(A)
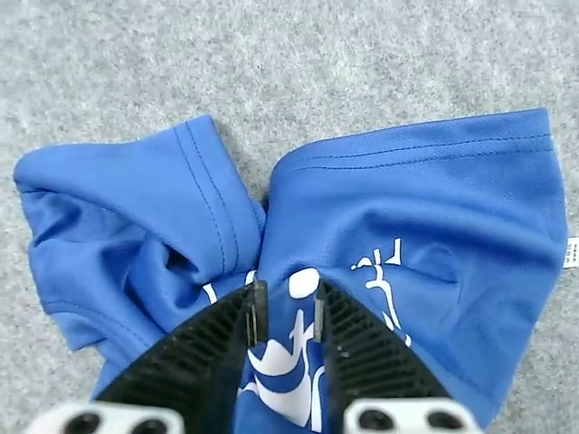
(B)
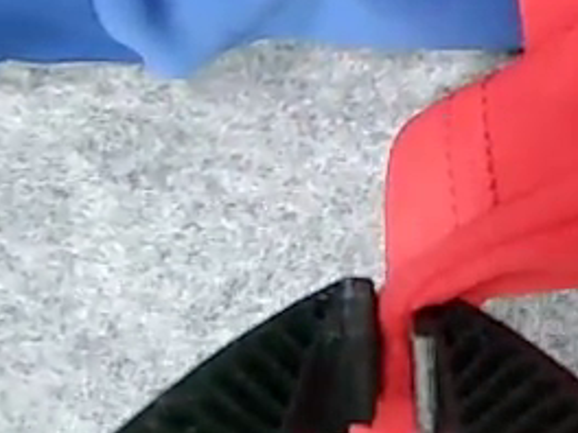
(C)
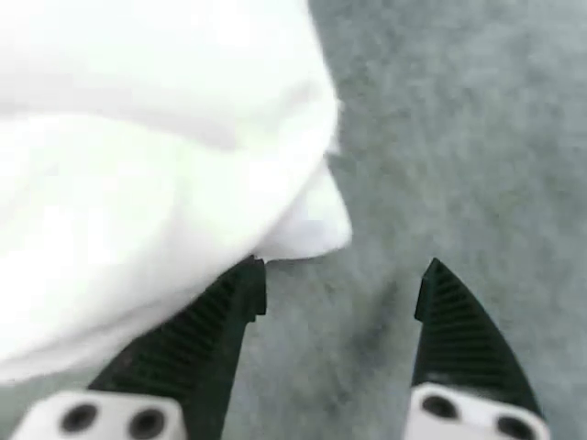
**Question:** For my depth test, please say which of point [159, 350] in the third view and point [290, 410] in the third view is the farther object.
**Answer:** Point [290, 410] in the third view.

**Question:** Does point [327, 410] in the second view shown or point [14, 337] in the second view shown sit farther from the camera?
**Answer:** Point [14, 337] in the second view shown.

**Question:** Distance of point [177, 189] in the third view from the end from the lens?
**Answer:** 0.154 meters.

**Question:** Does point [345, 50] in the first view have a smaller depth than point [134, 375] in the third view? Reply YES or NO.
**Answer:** NO.

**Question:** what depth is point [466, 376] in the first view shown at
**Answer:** 0.171 meters.

